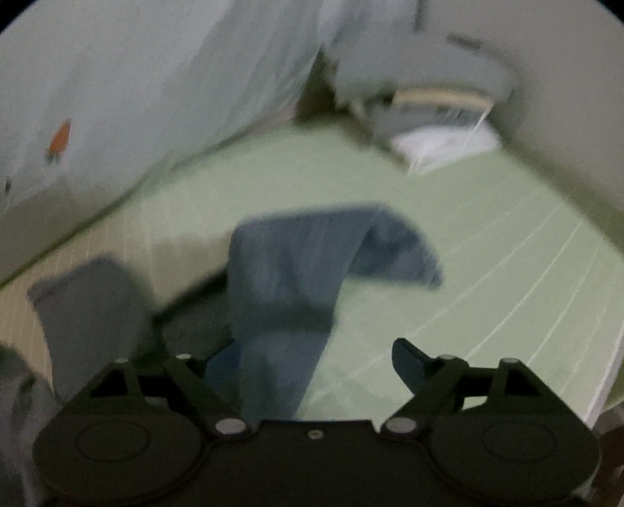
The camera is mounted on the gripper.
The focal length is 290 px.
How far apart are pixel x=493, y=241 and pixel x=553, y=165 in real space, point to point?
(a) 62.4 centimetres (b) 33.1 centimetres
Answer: (b)
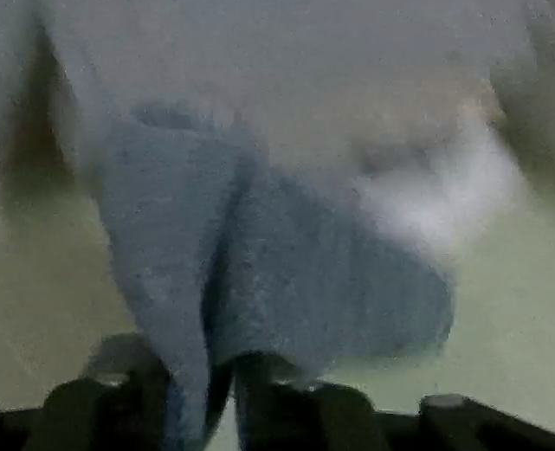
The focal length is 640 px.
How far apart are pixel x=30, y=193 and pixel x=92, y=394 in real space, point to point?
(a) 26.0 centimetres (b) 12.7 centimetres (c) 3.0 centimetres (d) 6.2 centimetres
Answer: (a)
